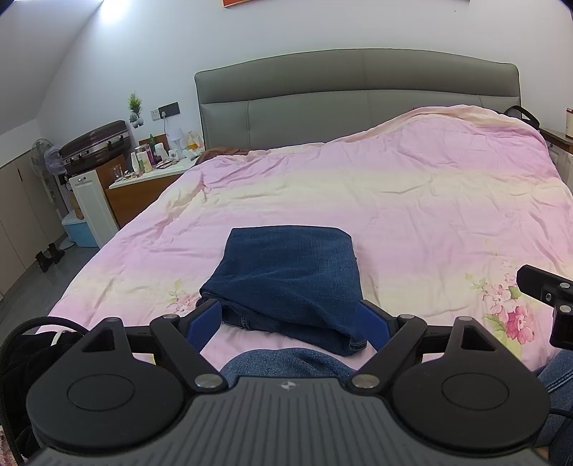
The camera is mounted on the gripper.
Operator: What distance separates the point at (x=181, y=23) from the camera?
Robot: 4.0 feet
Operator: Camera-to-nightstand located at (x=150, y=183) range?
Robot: 4.7 feet
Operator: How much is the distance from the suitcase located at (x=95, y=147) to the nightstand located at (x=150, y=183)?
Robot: 2.0 feet
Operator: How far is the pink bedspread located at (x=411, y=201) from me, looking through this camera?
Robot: 2.3 feet
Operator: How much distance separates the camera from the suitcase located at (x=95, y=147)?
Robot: 4.7 feet
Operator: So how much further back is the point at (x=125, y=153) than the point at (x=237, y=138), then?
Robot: 1.0 feet
